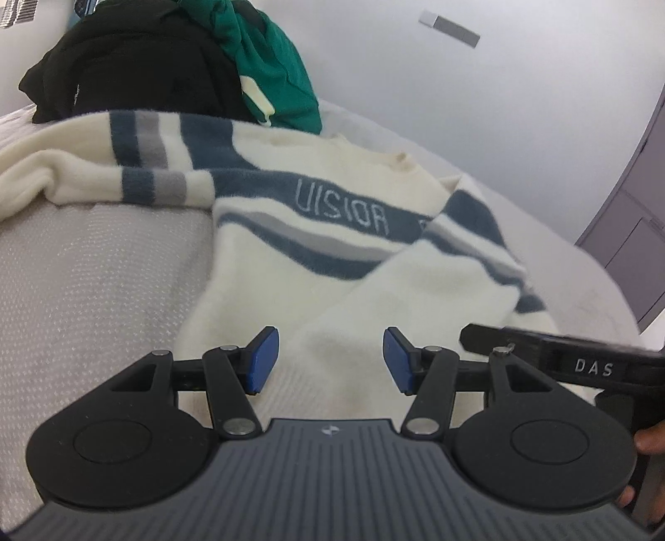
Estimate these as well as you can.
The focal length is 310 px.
Question: how far away is the cream sweater located at x=333, y=258 from the camera in this shot
No need to be exact. Use a full sentence.
Answer: The range from the camera to the cream sweater located at x=333, y=258 is 33 cm.

Question: i need the depth for the spot at x=468, y=98
No need to be exact. Use a full sentence.
Answer: Relative to the camera, the spot at x=468, y=98 sits at a depth of 144 cm.

Question: which one closer to camera, the spot at x=448, y=81 or the pale bed located at x=92, y=266? Use a full sentence.
Answer: In this photo, of the spot at x=448, y=81 and the pale bed located at x=92, y=266, the one closer to the camera is the pale bed located at x=92, y=266.

